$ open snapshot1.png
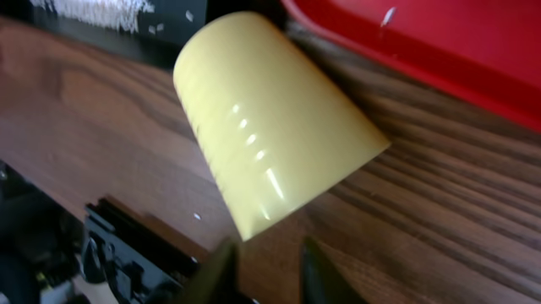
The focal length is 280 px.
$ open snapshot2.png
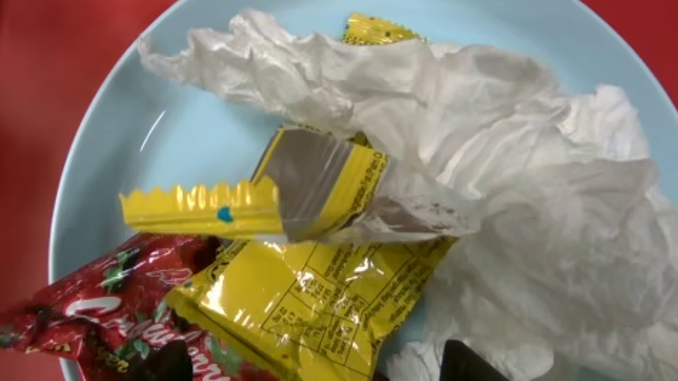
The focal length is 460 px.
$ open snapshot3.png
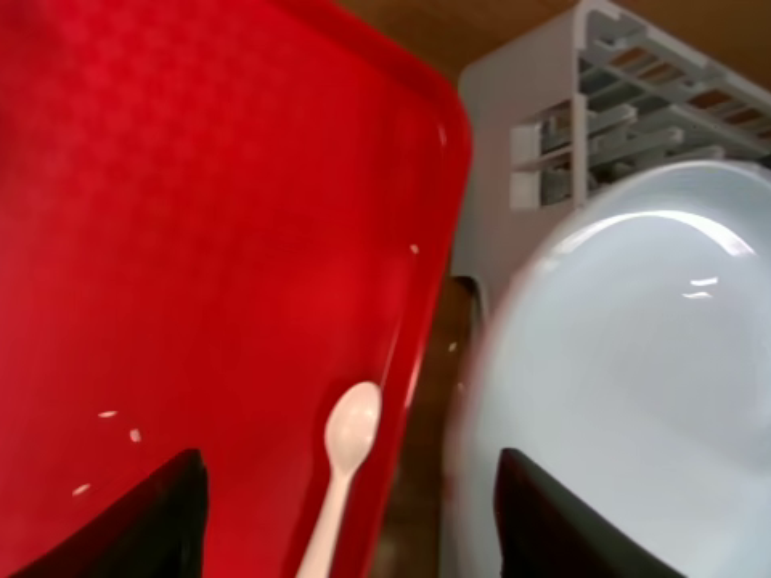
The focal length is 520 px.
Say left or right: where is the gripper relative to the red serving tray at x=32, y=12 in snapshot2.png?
right
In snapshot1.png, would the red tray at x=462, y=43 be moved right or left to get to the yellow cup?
left
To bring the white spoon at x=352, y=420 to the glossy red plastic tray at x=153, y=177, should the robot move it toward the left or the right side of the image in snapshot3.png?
left
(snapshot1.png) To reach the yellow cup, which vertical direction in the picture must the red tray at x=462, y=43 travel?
down
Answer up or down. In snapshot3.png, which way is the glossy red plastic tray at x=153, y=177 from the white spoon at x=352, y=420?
up
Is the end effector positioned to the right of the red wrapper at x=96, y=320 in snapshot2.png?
yes
